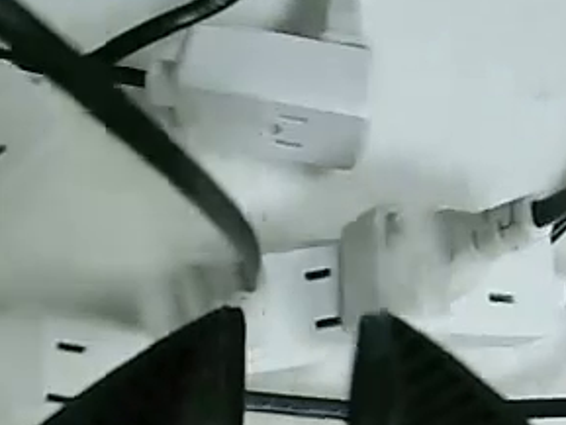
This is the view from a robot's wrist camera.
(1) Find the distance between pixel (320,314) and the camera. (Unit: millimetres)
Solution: roughly 207 mm
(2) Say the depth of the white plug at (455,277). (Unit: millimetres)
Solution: roughly 194 mm
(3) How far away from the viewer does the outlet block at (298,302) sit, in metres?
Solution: roughly 0.206 m
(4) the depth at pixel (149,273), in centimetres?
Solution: roughly 22.6 cm
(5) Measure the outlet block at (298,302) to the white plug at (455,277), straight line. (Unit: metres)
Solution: roughly 0.037 m
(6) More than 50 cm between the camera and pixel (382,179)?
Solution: no
